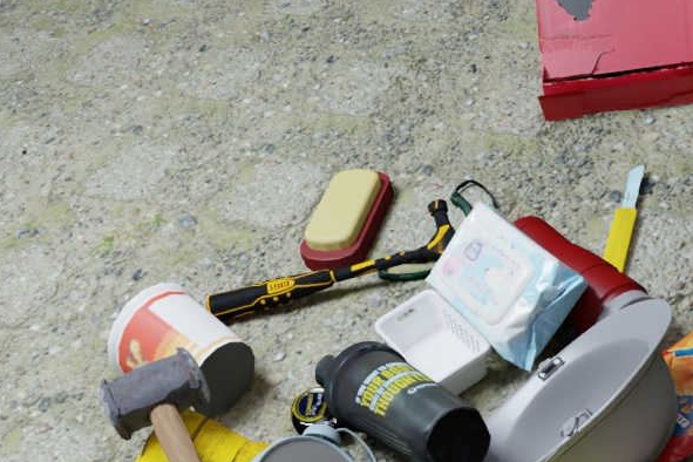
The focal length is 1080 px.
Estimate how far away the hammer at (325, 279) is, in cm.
128.4
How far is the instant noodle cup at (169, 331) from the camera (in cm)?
120.9
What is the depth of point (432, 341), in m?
1.139
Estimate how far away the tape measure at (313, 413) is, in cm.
114.9
